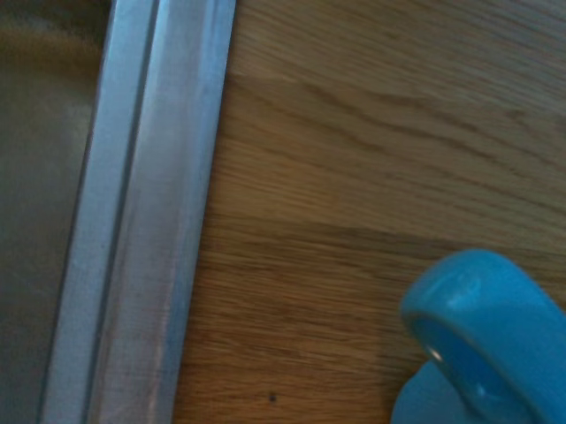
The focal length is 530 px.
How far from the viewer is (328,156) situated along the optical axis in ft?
0.540

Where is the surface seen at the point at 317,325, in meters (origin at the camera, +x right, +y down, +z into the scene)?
(0.008, 0.034, 0.161)

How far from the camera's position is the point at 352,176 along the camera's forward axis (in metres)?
0.165

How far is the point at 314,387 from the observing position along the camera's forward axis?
16.0 cm

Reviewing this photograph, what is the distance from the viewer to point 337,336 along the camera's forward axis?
16.1 cm

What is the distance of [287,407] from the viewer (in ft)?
0.520

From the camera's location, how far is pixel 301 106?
6.52 inches

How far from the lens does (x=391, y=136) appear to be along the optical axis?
16.7cm

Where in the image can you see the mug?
(482, 339)

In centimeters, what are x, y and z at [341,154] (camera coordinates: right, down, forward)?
(1.6, -1.9, 16.5)

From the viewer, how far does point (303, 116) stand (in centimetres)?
16.5
